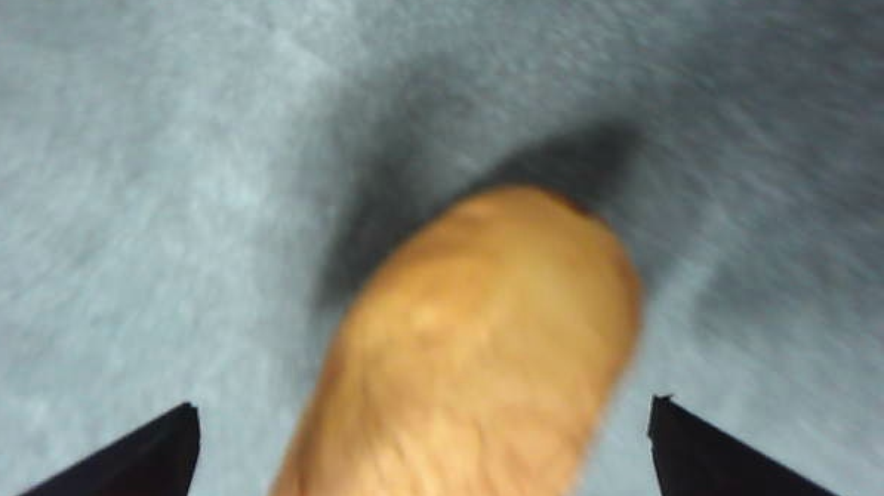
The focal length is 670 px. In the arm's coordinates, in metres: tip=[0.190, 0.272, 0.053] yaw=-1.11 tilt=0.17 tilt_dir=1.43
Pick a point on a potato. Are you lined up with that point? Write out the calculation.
Potato: pixel (480, 353)
Where the gripper would land: (427, 423)
Error right in the picture ~ 0.009 m
Error up in the picture ~ 0.021 m
Picture right, in the arm's axes = (cos(yaw), sin(yaw)) = (cos(-1.11), sin(-1.11)) = (0.445, -0.896)
Picture up, in the arm's axes = (-sin(yaw), cos(yaw)) = (0.896, 0.445)
Move = error right * picture right + error up * picture up = 0.009 * (0.445, -0.896) + 0.021 * (0.896, 0.445) = (0.023, 0.001) m
Goal = tip + move = (0.190, 0.272) + (0.023, 0.001) = (0.213, 0.273) m
Length of the move = sqrt(0.023**2 + 0.001**2) = 0.023 m
Lined up (within 0.02 m)? 0.023 >= 0.02, so no
